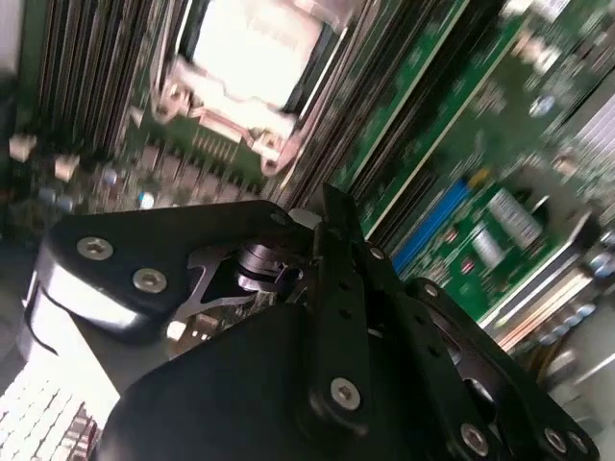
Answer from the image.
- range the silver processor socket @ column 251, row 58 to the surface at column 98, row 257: 11.3 cm
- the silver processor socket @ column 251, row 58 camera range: 15.5 cm
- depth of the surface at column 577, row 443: 8.2 cm
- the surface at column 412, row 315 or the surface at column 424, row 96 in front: The surface at column 412, row 315
